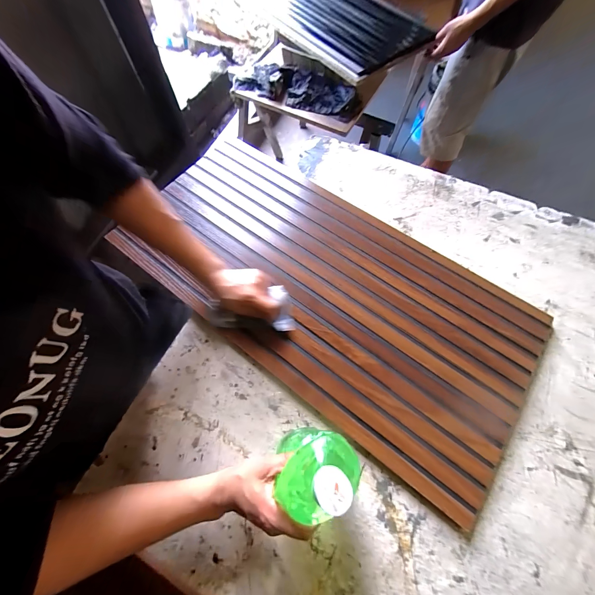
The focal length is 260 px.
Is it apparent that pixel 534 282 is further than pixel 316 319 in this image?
Yes

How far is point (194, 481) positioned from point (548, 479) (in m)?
0.490

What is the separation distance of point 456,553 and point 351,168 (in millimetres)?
698

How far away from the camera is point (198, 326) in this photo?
453 millimetres

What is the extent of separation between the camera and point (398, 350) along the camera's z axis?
432mm

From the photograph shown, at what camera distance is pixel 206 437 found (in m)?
0.393

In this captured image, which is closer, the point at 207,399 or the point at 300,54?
the point at 207,399

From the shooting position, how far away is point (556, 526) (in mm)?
352

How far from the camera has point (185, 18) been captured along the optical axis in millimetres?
1948

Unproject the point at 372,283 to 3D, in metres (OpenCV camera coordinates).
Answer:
(0.140, -0.027, 0.478)

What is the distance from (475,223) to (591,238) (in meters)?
0.234

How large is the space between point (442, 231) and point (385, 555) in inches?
21.73

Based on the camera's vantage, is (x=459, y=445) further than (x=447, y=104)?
No

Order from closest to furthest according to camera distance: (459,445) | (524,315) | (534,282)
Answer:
(459,445)
(524,315)
(534,282)

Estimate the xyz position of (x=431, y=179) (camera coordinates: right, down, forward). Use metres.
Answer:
(0.312, -0.274, 0.599)

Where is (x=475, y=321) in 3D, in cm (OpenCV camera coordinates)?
(31.2, 4.2, 45.2)

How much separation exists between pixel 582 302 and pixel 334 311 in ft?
1.517

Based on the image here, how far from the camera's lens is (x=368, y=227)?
526mm

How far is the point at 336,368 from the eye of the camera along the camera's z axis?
0.419 meters

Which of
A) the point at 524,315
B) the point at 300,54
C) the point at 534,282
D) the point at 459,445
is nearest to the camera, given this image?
the point at 459,445

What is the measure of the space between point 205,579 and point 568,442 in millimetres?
550

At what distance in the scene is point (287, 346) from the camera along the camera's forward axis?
0.429 meters

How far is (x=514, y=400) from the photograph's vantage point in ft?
1.308
